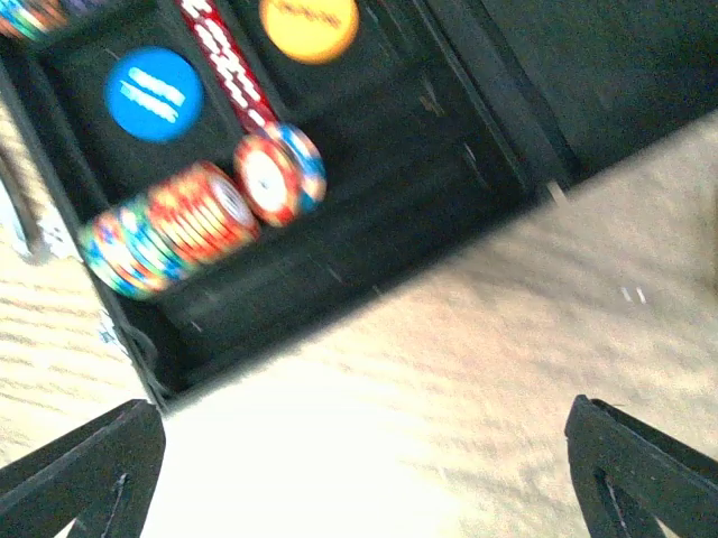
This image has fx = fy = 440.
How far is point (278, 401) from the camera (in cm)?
22.4
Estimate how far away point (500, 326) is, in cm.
22.7
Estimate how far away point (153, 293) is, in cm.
20.2
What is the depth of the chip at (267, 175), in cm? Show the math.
True size ~ 3.9 cm
Endpoints: (267, 138), (267, 222)
Size in the image = 222 - 138 = 84 px
Distance = focal length * true size / size in the image = 440 * 3.9 / 84 = 20.4 cm
